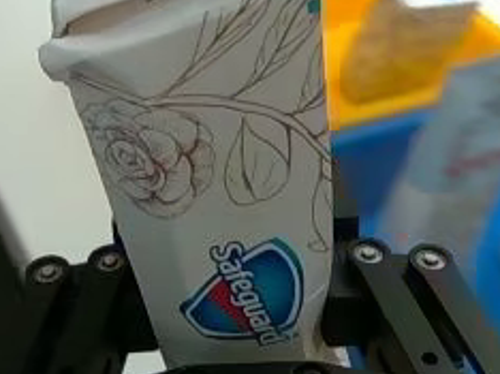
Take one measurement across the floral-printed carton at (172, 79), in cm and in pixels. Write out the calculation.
True span ≈ 3.5 cm
Opposite edges: (67, 81), (323, 78)
Span in pixels = √((323 - 67)² + (81 - 78)²) = 256 px
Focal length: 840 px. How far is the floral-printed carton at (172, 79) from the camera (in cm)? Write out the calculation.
Distance from the camera = focal length · true span / span in pixels = 840 · 3.5 / 256 = 11.5 cm
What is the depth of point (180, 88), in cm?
11.1
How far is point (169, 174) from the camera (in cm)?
12.0
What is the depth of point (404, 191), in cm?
37.5
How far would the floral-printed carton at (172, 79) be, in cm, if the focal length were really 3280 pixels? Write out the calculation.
Distance from the camera = focal length · true span / span in pixels = 3280 · 3.5 / 256 = 44.8 cm
